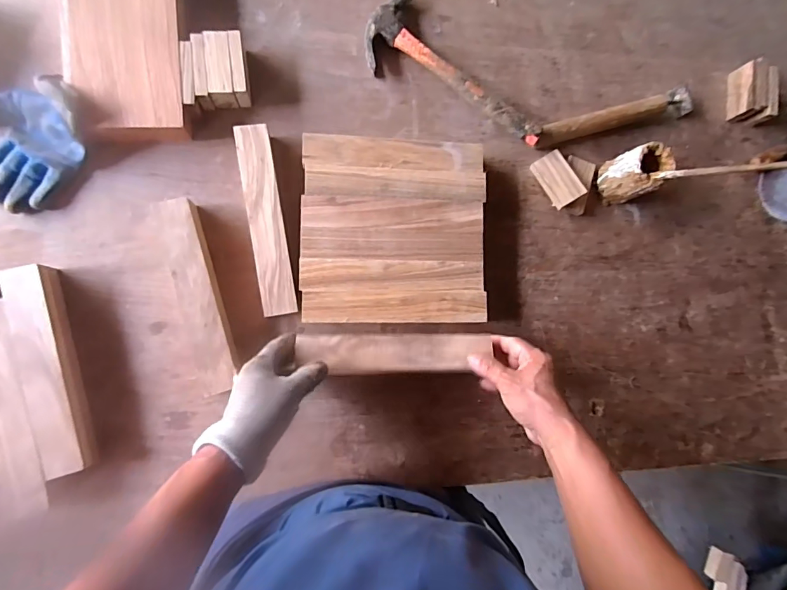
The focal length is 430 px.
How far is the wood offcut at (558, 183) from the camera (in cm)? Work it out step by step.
Edges: (542, 156), (572, 202)
Physical size ≈ 8.2 cm
Size in the image = √((572 − 542)² + (202 − 156)²) = 55 px
Depth = focal length × physical size ÷ size in the image = 430 × 8.2 ÷ 55 = 64.1 cm
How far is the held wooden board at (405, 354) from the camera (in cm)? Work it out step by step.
Edges: (294, 354), (492, 354)
Physical size ≈ 25.0 cm
Size in the image = 492 − 294 = 198 px
Depth = focal length × physical size ÷ size in the image = 430 × 25.0 ÷ 198 = 54.3 cm
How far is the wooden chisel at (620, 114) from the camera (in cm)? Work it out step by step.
Edges: (526, 144), (691, 99)
Physical size ≈ 26.5 cm
Size in the image = √((691 − 526)² + (144 − 99)²) = 171 px
Depth = focal length × physical size ÷ size in the image = 430 × 26.5 ÷ 171 = 66.6 cm
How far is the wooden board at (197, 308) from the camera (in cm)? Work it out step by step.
Edges: (172, 199), (223, 392)
Physical size ≈ 26.5 cm
Size in the image = √((223 − 172)² + (392 − 199)²) = 200 px
Depth = focal length × physical size ÷ size in the image = 430 × 26.5 ÷ 200 = 57.0 cm
